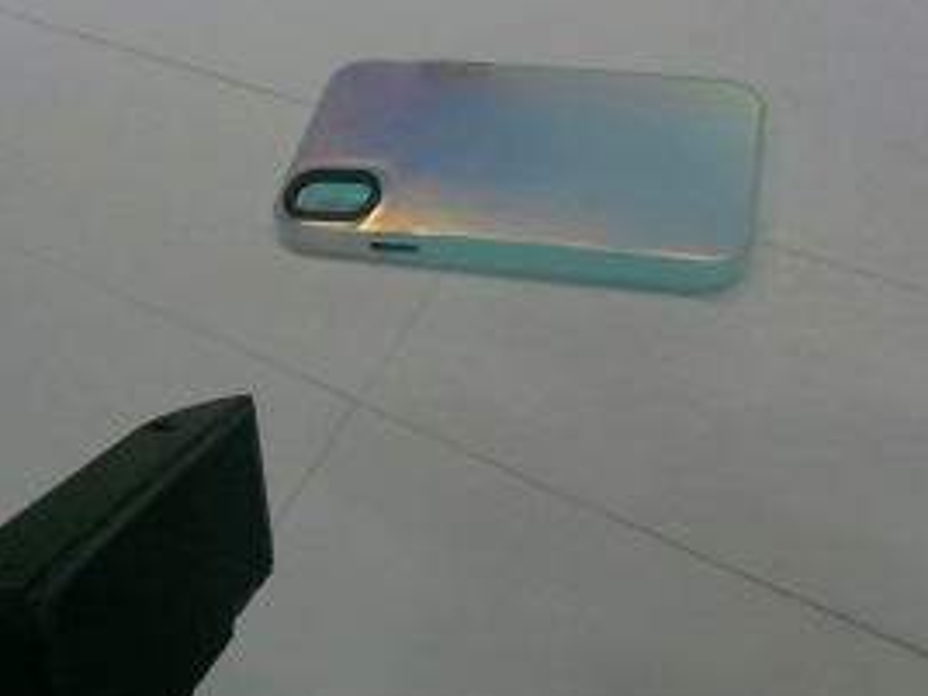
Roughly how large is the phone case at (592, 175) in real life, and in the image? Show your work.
Physical size ≈ 14.9 cm
Edges: (298, 147), (760, 192)
Size in the image = √((760 - 298)² + (192 - 147)²) = 464 px
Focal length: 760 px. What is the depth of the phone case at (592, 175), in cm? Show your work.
Depth = focal length × physical size / size in the image = 760 × 14.9 / 464 = 24.4 cm
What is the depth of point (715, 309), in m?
0.213
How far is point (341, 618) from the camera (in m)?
0.185
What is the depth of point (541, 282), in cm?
22.4
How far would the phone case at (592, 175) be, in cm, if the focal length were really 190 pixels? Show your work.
Depth = focal length × physical size / size in the image = 190 × 14.9 / 464 = 6.1 cm
